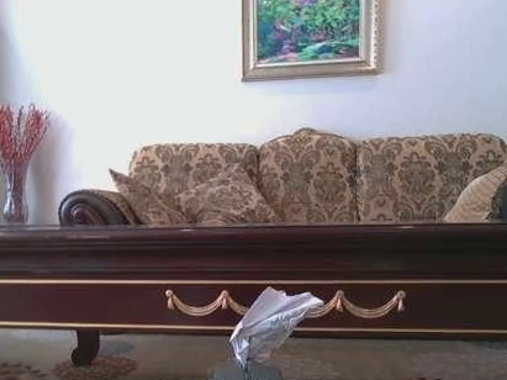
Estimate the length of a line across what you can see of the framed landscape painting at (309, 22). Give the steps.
Real span ≈ 79.0 cm
Edge pixels: (243, 22), (379, 22)
Span in the image = 379 − 243 = 136 px
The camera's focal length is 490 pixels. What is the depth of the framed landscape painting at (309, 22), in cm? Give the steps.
Distance from the camera = focal length × real span ÷ span in the image = 490 × 79.0 ÷ 136 = 284.6 cm
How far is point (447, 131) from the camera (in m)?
2.778
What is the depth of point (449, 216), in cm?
230.1
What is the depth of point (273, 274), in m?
0.928
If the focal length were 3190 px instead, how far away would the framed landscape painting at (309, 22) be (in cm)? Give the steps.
Distance from the camera = focal length × real span ÷ span in the image = 3190 × 79.0 ÷ 136 = 1853.0 cm
